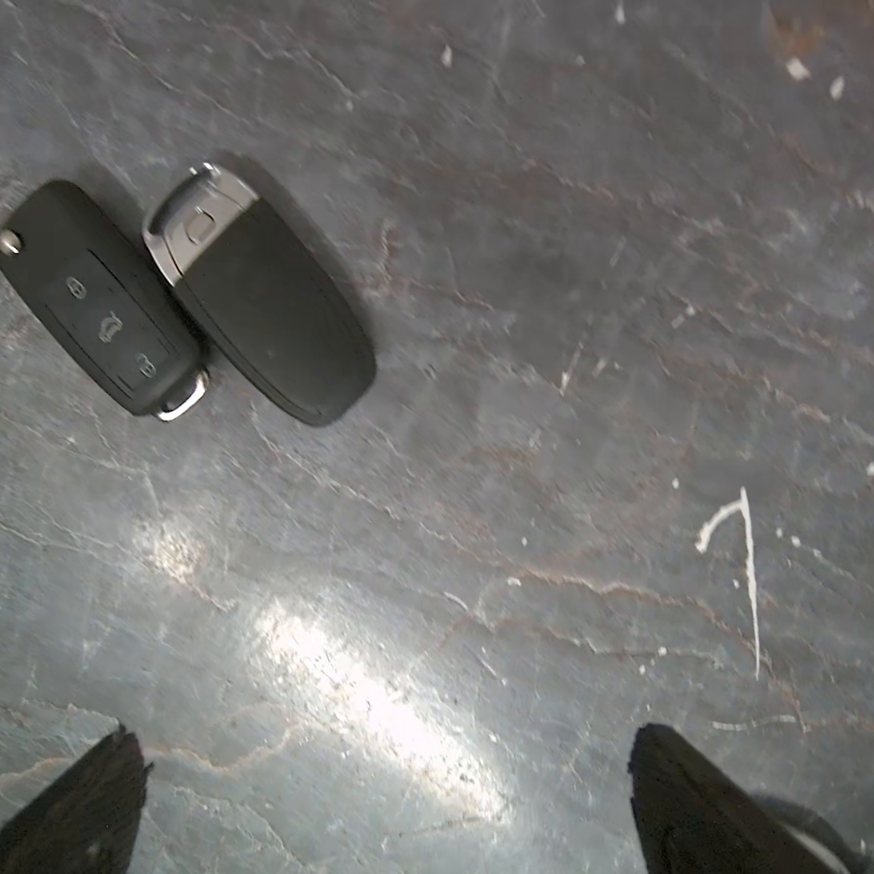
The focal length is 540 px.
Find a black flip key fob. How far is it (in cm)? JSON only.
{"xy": [80, 272], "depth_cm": 15.4}
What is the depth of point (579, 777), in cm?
21.0
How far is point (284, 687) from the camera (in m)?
0.20
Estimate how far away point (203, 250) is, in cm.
15.8
